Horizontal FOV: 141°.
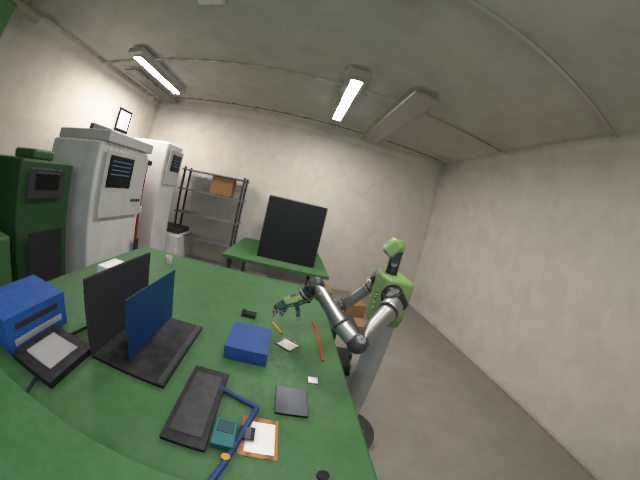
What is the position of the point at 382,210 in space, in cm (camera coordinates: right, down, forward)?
(133.3, -62.9, 540.3)

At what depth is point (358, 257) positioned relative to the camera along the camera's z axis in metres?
5.498

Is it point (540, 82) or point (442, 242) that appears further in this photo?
point (442, 242)

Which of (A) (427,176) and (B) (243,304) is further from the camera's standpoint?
(A) (427,176)

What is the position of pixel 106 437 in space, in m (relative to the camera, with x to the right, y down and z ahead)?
(-0.679, 0.628, 0.447)

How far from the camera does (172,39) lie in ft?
7.049

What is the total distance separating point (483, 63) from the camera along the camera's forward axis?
1.638 metres

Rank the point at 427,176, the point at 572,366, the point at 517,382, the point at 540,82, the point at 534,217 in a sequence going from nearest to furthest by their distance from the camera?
the point at 540,82, the point at 572,366, the point at 517,382, the point at 534,217, the point at 427,176

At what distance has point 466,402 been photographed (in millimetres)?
2147

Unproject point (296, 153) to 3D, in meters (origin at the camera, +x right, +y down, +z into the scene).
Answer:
(-0.477, -1.757, 5.061)

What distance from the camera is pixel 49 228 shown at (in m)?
1.593

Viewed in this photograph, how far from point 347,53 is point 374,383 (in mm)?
3484

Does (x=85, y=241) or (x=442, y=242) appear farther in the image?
(x=442, y=242)

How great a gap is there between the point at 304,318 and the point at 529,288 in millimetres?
2853

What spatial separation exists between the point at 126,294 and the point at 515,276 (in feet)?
13.273

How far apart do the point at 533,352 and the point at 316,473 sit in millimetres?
3043

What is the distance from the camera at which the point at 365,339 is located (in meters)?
1.010

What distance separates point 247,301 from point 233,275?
1.947ft

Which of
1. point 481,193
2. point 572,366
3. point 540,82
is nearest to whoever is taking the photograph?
point 540,82

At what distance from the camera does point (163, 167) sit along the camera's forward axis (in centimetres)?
358.8

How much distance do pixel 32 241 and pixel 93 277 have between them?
180.1cm

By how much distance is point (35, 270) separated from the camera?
136.6 centimetres

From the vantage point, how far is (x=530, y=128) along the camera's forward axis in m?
2.284
